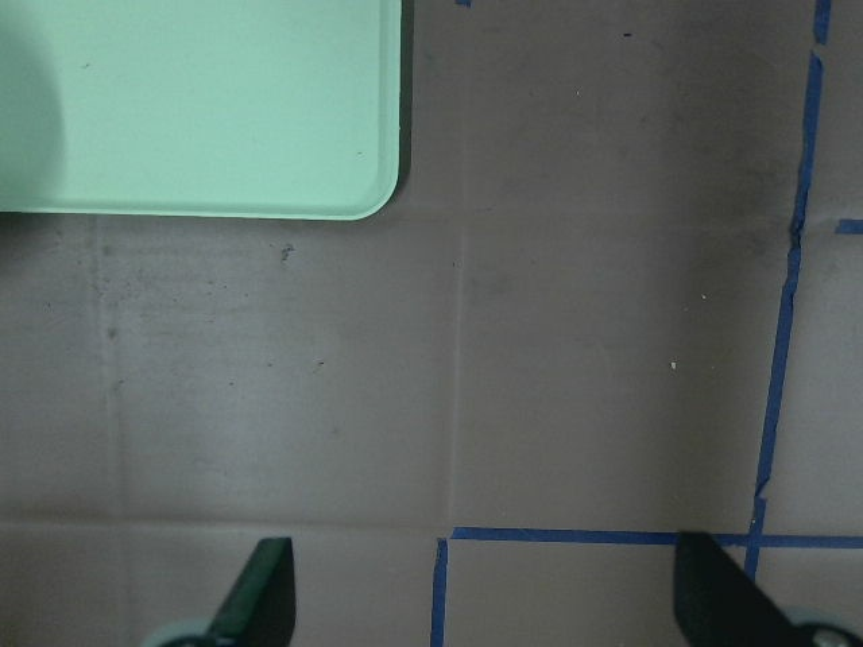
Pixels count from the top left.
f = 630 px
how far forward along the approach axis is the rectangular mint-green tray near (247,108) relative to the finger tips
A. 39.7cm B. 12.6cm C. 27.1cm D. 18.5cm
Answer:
C
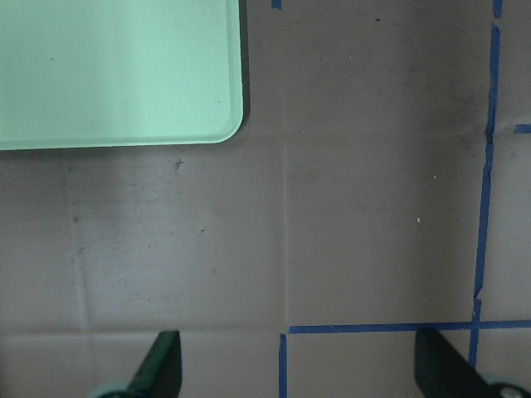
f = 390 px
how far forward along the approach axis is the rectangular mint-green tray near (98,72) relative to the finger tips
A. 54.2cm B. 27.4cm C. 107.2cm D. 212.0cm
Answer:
B
